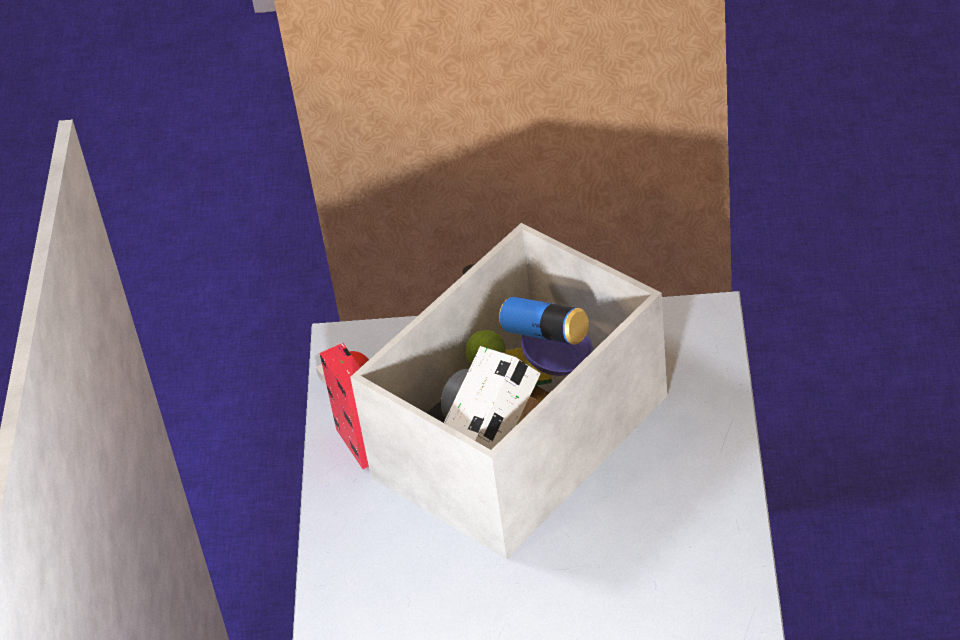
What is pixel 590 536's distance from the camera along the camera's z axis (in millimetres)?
3144

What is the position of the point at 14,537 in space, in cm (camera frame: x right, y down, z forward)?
(-57.8, 27.0, 274.6)

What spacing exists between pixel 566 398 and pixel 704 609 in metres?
0.346

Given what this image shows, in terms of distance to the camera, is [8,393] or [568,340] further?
[568,340]

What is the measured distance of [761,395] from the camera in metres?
4.556

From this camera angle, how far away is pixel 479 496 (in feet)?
10.059

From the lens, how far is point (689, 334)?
3.401 metres

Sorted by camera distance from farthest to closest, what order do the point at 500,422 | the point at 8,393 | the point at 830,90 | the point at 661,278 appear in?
1. the point at 830,90
2. the point at 661,278
3. the point at 500,422
4. the point at 8,393

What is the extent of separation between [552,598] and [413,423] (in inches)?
12.24

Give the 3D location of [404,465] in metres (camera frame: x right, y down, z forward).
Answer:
(-0.108, 0.208, 3.162)

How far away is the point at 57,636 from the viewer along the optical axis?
2.912 metres

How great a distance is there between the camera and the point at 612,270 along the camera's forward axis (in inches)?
126.03

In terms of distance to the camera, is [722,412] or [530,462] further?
[722,412]

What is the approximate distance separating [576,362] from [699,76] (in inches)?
22.27

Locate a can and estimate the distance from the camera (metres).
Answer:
(544,320), 3.192 metres

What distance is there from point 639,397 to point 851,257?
1686 mm

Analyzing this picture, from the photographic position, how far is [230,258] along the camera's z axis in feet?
16.411

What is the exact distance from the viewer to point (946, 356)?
15.028 feet
